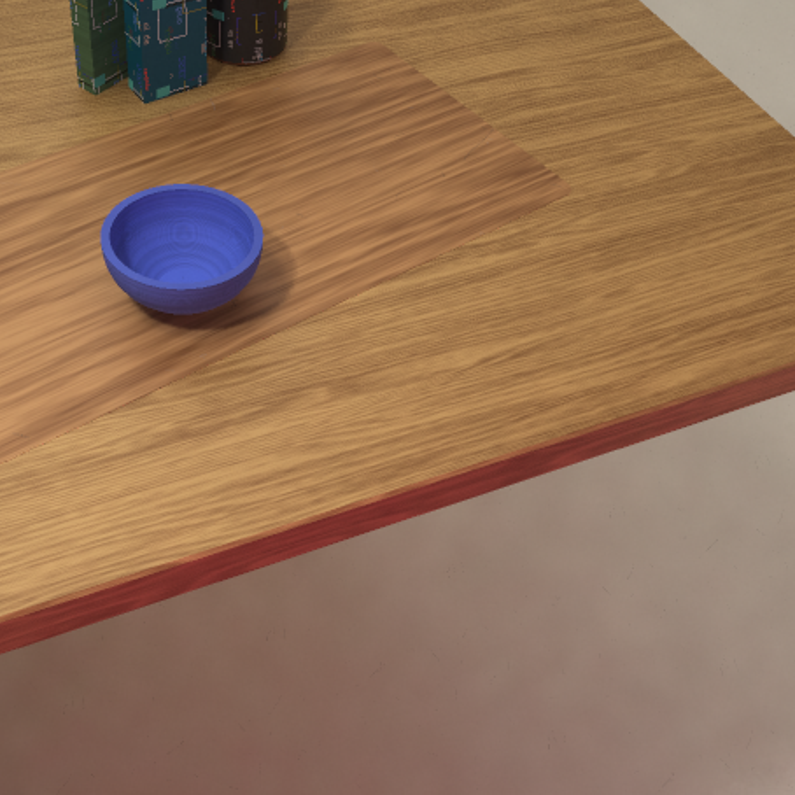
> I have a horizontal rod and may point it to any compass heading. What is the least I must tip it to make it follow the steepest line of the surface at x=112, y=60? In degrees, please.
~90 degrees
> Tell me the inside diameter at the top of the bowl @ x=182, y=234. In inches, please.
~3.1 inches
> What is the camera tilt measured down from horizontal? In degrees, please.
~48 degrees
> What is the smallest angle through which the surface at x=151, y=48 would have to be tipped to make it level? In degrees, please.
~89 degrees
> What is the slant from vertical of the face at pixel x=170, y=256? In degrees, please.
~54 degrees
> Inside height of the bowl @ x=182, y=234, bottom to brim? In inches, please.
~1.5 inches
